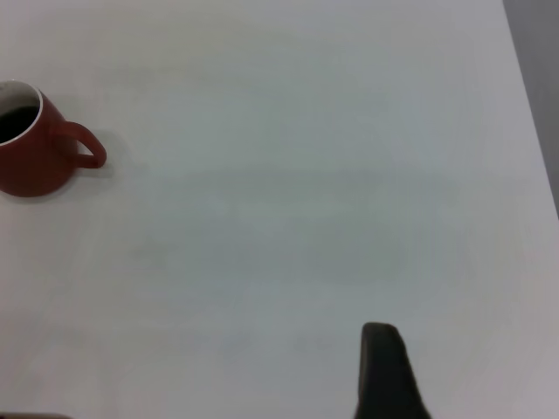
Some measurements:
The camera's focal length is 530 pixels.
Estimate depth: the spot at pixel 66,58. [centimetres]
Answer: Roughly 62.9cm.
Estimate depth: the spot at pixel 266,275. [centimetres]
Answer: Roughly 49.9cm.
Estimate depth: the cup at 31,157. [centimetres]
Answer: Roughly 48.4cm.
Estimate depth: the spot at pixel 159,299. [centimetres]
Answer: Roughly 48.8cm.
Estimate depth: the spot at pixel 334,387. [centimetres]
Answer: Roughly 45.1cm.
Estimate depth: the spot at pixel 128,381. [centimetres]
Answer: Roughly 45.4cm.
